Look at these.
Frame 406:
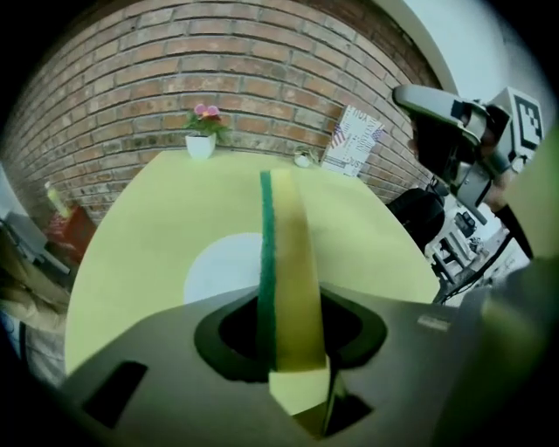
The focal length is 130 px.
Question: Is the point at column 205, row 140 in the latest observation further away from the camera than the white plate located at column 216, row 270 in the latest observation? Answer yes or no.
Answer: Yes

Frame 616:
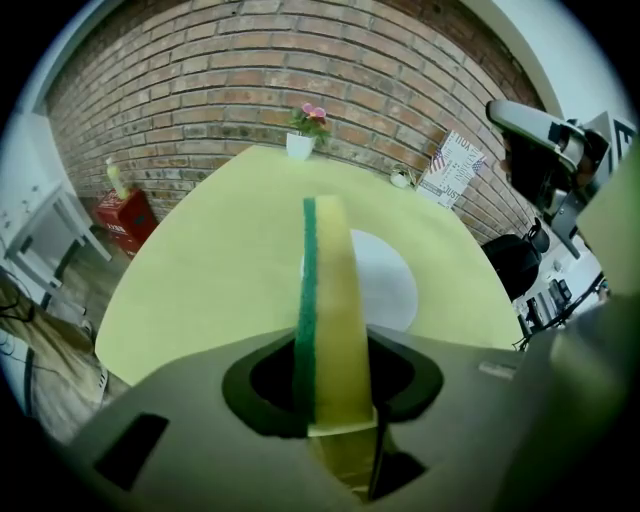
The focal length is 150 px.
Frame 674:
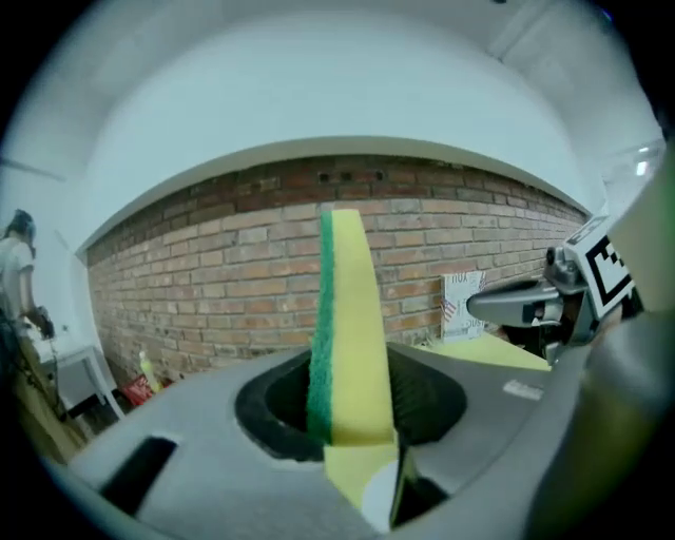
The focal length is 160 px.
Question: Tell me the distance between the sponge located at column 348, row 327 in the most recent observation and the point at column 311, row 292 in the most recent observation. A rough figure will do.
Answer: Approx. 44 cm

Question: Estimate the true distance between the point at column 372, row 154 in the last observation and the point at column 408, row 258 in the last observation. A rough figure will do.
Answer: Approx. 40 cm

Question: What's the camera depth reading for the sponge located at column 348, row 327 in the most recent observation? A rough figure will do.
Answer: Approx. 9 cm

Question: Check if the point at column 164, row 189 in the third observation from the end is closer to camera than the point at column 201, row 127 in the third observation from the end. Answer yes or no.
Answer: Yes

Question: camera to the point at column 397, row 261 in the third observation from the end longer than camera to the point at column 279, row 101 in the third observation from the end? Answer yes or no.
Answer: No

